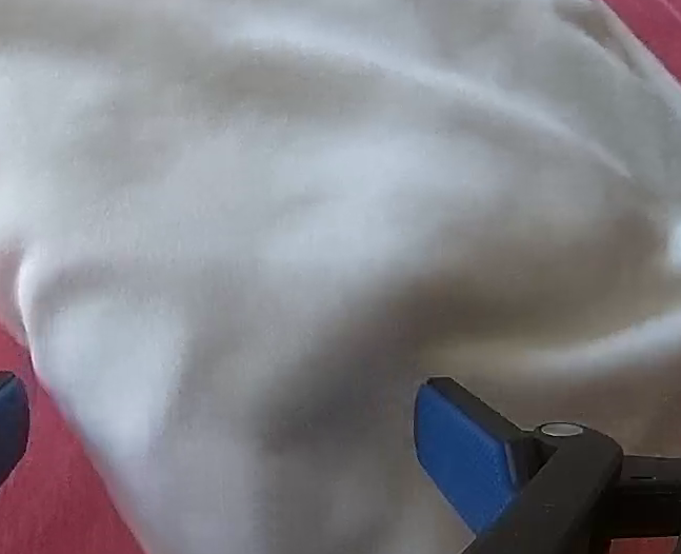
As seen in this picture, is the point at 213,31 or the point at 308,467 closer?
the point at 308,467

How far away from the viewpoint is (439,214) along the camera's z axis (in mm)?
175

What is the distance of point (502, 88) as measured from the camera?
0.690 ft

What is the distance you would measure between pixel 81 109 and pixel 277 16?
61mm

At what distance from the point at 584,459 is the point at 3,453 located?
3.51 inches

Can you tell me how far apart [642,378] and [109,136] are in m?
0.139

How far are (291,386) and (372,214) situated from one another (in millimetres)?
43

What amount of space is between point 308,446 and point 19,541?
0.235ft

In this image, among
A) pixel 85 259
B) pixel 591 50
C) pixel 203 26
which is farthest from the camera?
pixel 591 50

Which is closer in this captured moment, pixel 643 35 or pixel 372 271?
pixel 372 271

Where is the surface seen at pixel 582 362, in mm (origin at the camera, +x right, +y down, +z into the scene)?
(58, 21, 181)

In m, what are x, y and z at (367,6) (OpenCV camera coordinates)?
(0.009, -0.073, 0.207)

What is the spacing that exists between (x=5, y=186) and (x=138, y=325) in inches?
1.58

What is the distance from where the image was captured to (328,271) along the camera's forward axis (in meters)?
0.159

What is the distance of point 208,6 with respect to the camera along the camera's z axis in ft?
0.601

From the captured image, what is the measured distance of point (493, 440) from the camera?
113 millimetres

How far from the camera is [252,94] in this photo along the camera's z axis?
0.573 feet

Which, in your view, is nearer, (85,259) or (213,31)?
(85,259)

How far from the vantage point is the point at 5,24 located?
0.160 m

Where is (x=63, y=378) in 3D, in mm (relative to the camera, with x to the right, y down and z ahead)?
(-53, 20, 145)

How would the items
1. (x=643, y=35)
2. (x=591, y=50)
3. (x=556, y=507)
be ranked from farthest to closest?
(x=643, y=35), (x=591, y=50), (x=556, y=507)

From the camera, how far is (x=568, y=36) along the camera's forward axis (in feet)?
0.738

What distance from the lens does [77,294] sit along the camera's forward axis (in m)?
0.144
